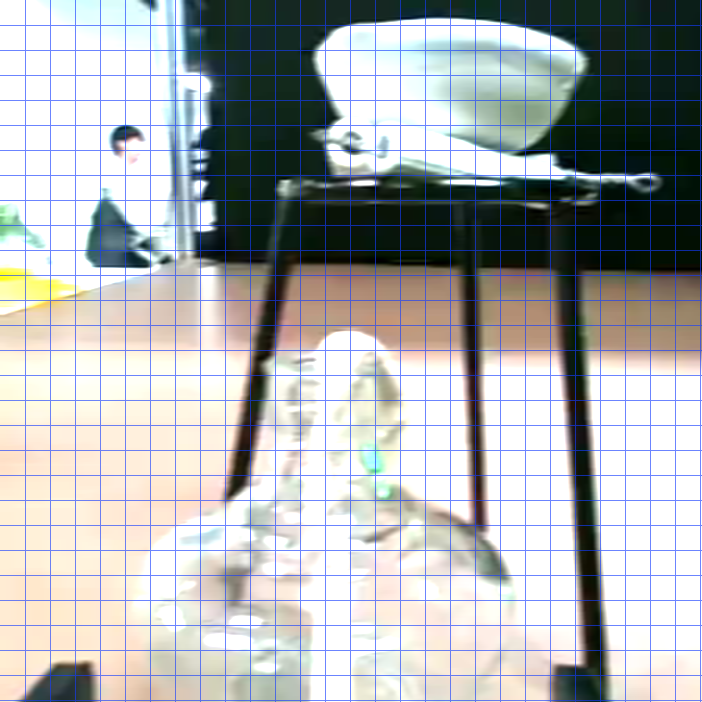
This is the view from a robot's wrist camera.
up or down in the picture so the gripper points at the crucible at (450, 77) Up.
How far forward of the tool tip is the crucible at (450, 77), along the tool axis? 2.8 centimetres.
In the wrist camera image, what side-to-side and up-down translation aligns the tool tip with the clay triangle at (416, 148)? 1.8 centimetres right, 10.7 centimetres up.
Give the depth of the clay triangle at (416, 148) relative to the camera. 16.7 centimetres.
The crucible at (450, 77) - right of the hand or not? Yes.
